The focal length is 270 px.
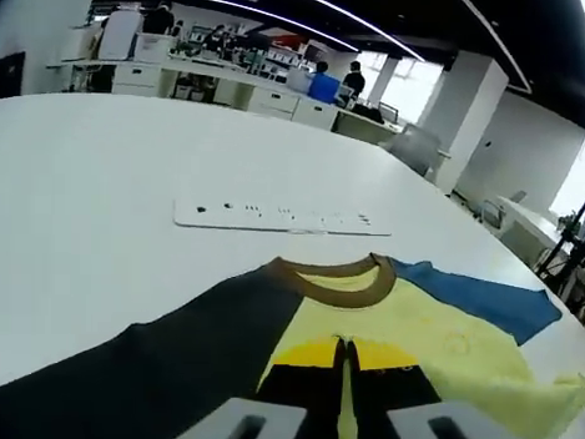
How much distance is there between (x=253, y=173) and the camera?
1.275 feet

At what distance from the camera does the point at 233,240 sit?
0.25m

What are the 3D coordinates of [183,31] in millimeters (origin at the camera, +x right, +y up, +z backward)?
(-2610, 4024, -4310)

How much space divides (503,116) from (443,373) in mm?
5314

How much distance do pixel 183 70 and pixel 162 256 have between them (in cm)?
194.8

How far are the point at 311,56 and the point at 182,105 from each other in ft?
16.60

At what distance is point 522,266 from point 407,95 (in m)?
5.48

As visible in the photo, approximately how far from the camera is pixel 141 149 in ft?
1.16

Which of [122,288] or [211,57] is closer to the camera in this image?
[122,288]

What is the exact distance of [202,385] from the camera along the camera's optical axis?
0.396ft

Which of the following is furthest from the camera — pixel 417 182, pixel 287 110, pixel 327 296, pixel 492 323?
pixel 287 110

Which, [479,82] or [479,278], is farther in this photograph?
[479,82]

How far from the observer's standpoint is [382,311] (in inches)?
8.30

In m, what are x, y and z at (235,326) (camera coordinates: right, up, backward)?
(-0.040, -0.070, -0.163)

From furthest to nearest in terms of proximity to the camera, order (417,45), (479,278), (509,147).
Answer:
1. (417,45)
2. (509,147)
3. (479,278)

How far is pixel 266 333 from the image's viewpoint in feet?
0.54

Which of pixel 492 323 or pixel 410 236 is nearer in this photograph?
pixel 492 323

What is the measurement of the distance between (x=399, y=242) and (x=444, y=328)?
158mm

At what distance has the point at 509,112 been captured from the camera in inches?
129.34

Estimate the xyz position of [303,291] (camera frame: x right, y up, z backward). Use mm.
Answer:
(8, -57, -205)

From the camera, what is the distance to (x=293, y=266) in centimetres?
23.3

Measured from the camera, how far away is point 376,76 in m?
5.38

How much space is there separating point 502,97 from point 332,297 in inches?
216.91
